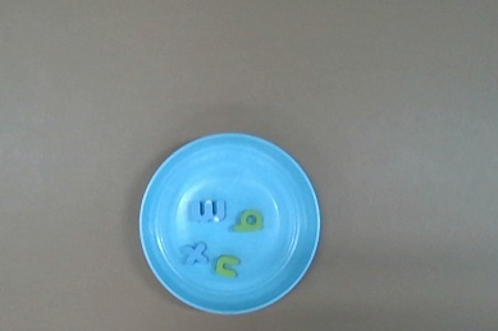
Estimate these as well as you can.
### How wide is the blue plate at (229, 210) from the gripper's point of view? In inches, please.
7.8 inches.

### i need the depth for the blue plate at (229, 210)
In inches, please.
22.3 inches.

